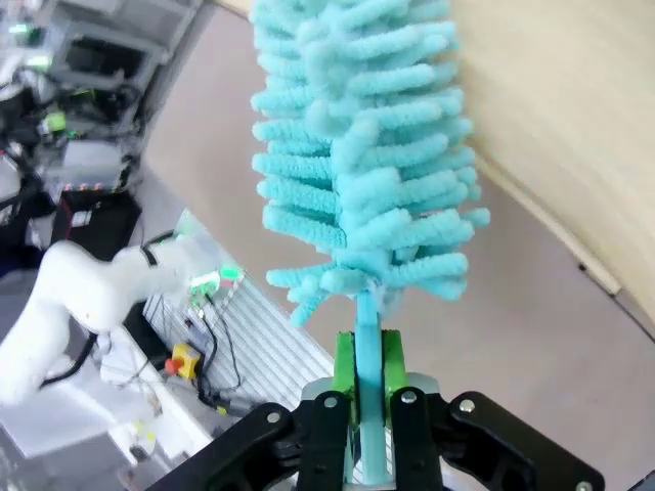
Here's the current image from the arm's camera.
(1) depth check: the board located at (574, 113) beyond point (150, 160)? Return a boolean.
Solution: False
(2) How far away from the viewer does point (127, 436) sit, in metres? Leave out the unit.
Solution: 1.00
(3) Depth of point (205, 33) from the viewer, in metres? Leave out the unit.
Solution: 0.63
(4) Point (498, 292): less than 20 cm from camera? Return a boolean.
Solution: False
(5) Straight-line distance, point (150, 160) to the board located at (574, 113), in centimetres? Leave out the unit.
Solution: 79
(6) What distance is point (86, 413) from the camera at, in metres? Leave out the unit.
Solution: 0.68
